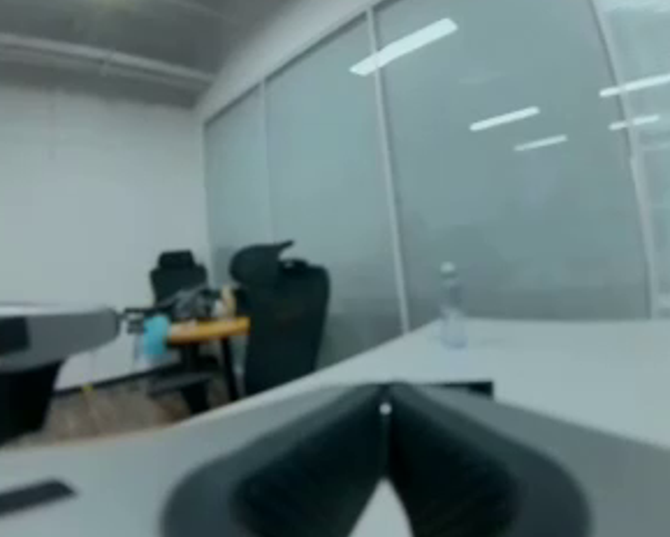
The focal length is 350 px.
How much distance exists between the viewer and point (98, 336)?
0.181 m

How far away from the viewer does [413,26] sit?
142.2 cm

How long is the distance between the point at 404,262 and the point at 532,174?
28.78 inches

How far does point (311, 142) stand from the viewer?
2.041m

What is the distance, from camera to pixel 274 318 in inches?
47.90

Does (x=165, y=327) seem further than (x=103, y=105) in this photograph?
No

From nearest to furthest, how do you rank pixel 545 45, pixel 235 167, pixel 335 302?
pixel 545 45
pixel 335 302
pixel 235 167

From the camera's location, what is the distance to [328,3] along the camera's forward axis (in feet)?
5.957

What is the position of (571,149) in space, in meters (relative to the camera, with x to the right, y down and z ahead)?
(0.861, -0.421, 1.038)

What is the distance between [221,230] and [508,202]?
2.469 metres

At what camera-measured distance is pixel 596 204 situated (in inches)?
39.66

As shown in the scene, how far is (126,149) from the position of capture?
9.613 ft

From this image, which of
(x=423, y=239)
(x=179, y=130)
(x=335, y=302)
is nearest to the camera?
(x=423, y=239)

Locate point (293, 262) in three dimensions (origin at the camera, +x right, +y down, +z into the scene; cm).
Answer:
(-14.6, -1.9, 122.4)

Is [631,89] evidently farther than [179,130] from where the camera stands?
No

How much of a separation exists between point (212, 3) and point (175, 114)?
115.0 cm

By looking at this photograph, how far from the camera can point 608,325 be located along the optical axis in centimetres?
80.2

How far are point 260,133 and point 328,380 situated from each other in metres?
2.118

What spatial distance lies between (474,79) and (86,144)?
323.1 cm

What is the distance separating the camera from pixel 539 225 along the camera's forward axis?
3.862 feet

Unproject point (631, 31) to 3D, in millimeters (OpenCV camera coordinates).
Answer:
(1035, -817, 775)

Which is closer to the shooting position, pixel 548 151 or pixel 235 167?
pixel 548 151

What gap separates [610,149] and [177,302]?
2.057 metres
